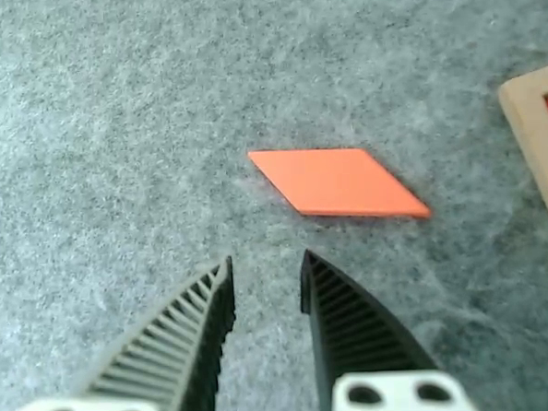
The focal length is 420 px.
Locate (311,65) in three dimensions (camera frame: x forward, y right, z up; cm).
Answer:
(17.4, 1.6, 5.8)

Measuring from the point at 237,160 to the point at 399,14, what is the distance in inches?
3.45

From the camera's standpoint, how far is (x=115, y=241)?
185mm

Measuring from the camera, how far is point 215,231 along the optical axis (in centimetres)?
17.1

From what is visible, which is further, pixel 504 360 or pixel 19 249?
pixel 19 249

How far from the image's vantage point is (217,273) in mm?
119

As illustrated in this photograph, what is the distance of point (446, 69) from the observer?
0.157m

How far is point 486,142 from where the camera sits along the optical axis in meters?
0.147

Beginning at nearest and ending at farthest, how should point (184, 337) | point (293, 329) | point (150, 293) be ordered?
point (184, 337)
point (293, 329)
point (150, 293)

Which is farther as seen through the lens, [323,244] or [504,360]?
[323,244]

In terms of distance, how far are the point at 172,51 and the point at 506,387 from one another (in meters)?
0.193

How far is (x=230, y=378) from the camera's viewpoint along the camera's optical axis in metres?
0.156

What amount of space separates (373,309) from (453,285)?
0.054 meters

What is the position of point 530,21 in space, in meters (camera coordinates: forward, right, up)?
(0.151, 0.093, 0.067)

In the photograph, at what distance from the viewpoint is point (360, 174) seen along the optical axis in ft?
0.492

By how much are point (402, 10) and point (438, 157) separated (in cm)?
6.3

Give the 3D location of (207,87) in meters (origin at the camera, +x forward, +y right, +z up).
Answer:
(0.189, -0.030, 0.054)

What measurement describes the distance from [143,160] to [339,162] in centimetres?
9.2

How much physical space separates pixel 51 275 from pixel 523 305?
0.191 metres

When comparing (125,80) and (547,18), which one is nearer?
(547,18)

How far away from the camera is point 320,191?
153 mm

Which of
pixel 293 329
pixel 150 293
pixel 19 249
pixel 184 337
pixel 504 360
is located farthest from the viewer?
pixel 19 249

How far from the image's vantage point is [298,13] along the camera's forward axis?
182mm
